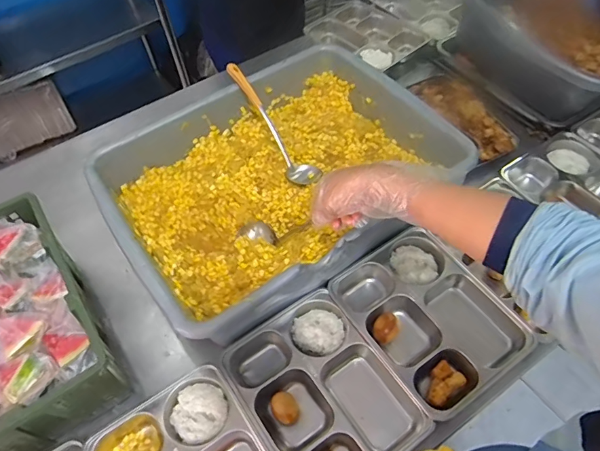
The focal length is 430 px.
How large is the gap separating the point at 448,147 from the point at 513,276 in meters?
0.40

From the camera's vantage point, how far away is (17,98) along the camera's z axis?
183.0cm

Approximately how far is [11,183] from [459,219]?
1.08m

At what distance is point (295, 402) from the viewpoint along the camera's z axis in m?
0.65

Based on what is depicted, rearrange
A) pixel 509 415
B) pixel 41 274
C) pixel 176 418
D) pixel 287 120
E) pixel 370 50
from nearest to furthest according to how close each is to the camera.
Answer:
pixel 176 418
pixel 41 274
pixel 287 120
pixel 370 50
pixel 509 415

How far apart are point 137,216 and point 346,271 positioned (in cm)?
40.5

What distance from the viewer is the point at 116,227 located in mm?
686

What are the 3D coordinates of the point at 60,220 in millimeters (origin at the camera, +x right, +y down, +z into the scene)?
(-627, -12, 1132)

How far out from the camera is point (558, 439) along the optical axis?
12.83 inches

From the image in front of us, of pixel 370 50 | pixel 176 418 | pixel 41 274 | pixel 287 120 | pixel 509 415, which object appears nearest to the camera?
pixel 176 418

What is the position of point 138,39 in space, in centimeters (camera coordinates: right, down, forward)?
(-80.6, -92.4, 221.2)

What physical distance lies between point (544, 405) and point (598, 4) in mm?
1225

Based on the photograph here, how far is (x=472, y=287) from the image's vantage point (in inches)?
29.10

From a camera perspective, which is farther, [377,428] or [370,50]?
[370,50]

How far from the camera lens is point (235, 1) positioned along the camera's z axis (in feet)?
4.53

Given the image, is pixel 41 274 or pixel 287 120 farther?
pixel 287 120

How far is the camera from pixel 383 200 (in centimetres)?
50.4

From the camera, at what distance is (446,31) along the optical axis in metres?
1.18

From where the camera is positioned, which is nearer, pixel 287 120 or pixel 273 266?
pixel 273 266

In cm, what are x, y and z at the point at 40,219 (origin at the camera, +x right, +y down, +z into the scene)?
(-42.8, -1.0, 71.5)

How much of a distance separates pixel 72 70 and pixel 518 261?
2.31 meters

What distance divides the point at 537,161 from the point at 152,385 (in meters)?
0.87

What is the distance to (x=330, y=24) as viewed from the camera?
48.65 inches
